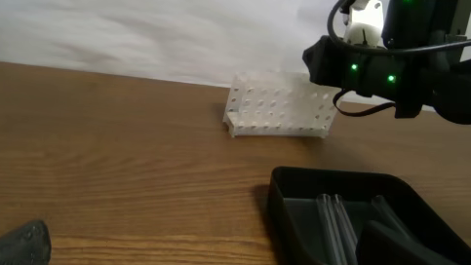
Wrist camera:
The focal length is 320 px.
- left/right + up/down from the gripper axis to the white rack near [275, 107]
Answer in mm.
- 91 mm right and 125 mm down
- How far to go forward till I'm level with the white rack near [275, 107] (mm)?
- 390 mm
